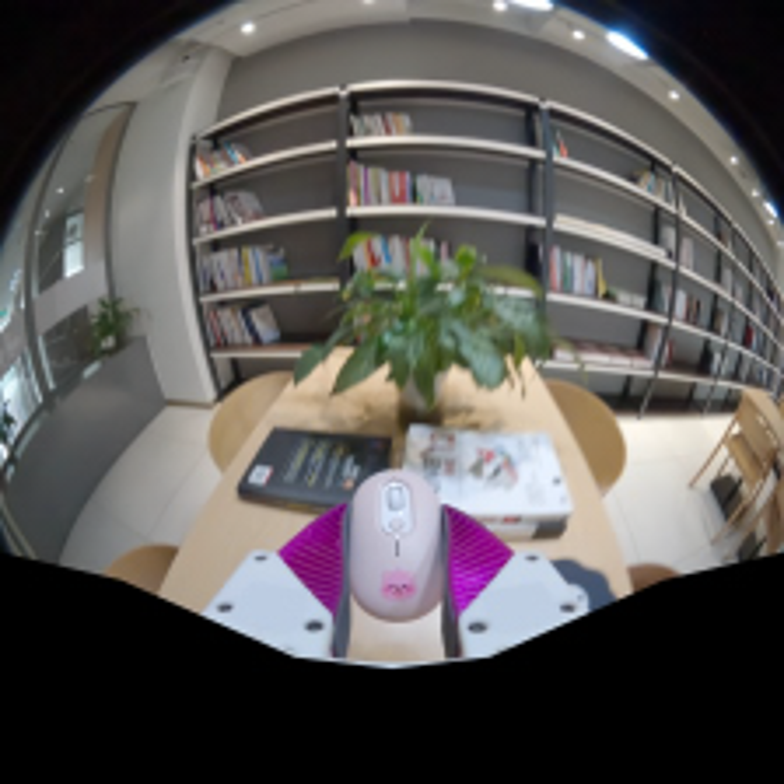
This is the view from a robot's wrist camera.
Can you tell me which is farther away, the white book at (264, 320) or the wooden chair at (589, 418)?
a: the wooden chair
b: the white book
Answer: b
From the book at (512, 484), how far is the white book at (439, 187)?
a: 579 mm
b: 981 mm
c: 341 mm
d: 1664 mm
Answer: d
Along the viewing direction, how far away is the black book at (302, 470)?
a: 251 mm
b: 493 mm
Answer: b
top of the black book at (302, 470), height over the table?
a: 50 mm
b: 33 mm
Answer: b
